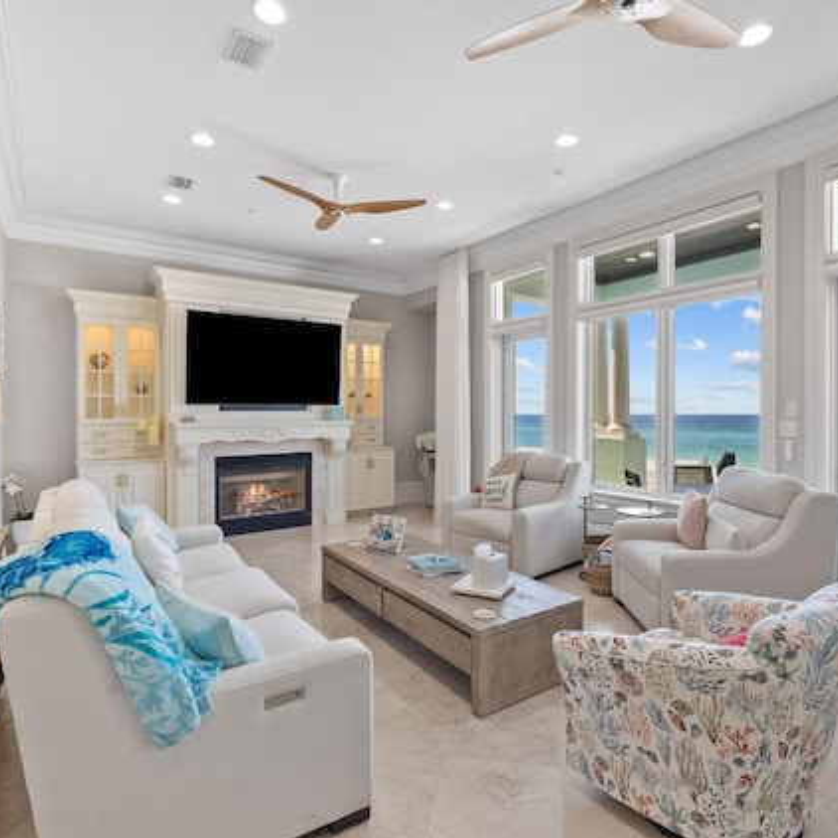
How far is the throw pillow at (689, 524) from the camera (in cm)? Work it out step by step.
Endpoints: (695, 491), (689, 549)
True size ≈ 36.2 cm
Size in the image = √((695 - 689)² + (549 - 491)²) = 58 px
Focal length ≈ 570 px
Distance = focal length · true size / size in the image = 570 · 36.2 / 58 = 355.8 cm
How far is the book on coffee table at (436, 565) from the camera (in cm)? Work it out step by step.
Endpoints: (409, 567), (460, 561)
True size ≈ 28.1 cm
Size in the image = √((460 - 409)² + (567 - 561)²) = 51 px
Distance = focal length · true size / size in the image = 570 · 28.1 / 51 = 314.1 cm
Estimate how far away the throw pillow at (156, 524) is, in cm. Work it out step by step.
Endpoints: (117, 507), (179, 549)
True size ≈ 39.3 cm
Size in the image = √((179 - 117)² + (549 - 507)²) = 75 px
Distance = focal length · true size / size in the image = 570 · 39.3 / 75 = 298.7 cm
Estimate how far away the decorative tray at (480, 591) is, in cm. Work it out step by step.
Endpoints: (452, 584), (513, 589)
True size ≈ 29.8 cm
Size in the image = √((513 - 452)² + (589 - 584)²) = 61 px
Distance = focal length · true size / size in the image = 570 · 29.8 / 61 = 278.5 cm
